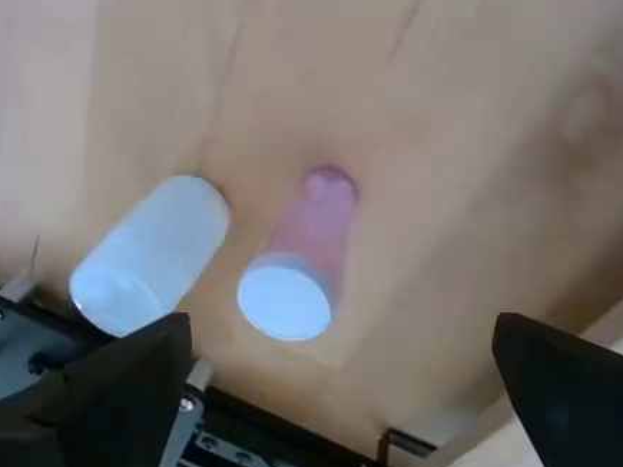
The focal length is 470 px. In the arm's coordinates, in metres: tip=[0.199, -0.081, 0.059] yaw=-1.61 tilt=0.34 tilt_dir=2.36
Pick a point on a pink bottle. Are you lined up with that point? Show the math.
Pink bottle: at (301, 264)
Spot straight below the gripper: (354, 281)
Gap right in the image ≈ -0.013 m
Gap up in the image ≈ 0.008 m
Image right, in the arm's axes = (cos(yaw), sin(yaw)) = (cos(-1.61), sin(-1.61)) = (-0.039, -0.999)
Image up, in the arm's axes = (-sin(yaw), cos(yaw)) = (0.999, -0.039)
Move = gap right · image right + gap up · image up = -0.013 · (-0.039, -0.999) + 0.008 · (0.999, -0.039) = (0.008, 0.013) m
New position = tip + move = (0.199, -0.081) + (0.008, 0.013) = (0.207, -0.068) m
Length of the move = √(0.008² + 0.013²) = 0.015 m
Lined up (within 0.02 m)? 0.015 < 0.02, so yes
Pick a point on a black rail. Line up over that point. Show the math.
Black rail: at (281, 423)
Spot straight below the gripper: (354, 281)
Gap right in the image ≈ -0.041 m
Gap up in the image ≈ -0.153 m
Image right, in the arm's axes = (cos(yaw), sin(yaw)) = (cos(-1.61), sin(-1.61)) = (-0.039, -0.999)
Image up, in the arm's axes = (-sin(yaw), cos(yaw)) = (0.999, -0.039)
Move = gap right · image right + gap up · image up = -0.041 · (-0.039, -0.999) + (-0.153) · (0.999, -0.039) = (-0.151, 0.047) m
New position = tip + move = (0.199, -0.081) + (-0.151, 0.047) = (0.048, -0.034) m
Length of the move = √((-0.151)² + 0.047²) = 0.158 m
Lined up before moving (within 0.02 m)? 0.158 ≥ 0.02, so no
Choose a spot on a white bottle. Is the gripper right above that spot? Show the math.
White bottle: at (152, 264)
Spot straight below the gripper: (354, 281)
Gap right in the image ≈ -0.064 m
Gap up in the image ≈ -0.007 m, after correcting for the viewing angle (in raw pixels, the point is above the landing spot)
Image right, in the arm's axes = (cos(yaw), sin(yaw)) = (cos(-1.61), sin(-1.61)) = (-0.039, -0.999)
Image up, in the arm's axes = (-sin(yaw), cos(yaw)) = (0.999, -0.039)
Move = gap right · image right + gap up · image up = -0.064 · (-0.039, -0.999) + (-0.007) · (0.999, -0.039) = (-0.004, 0.064) m
New position = tip + move = (0.199, -0.081) + (-0.004, 0.064) = (0.195, -0.017) m
Length of the move = √((-0.004)² + 0.064²) = 0.064 m
Lined up (within 0.02 m)? 0.064 ≥ 0.02, so no
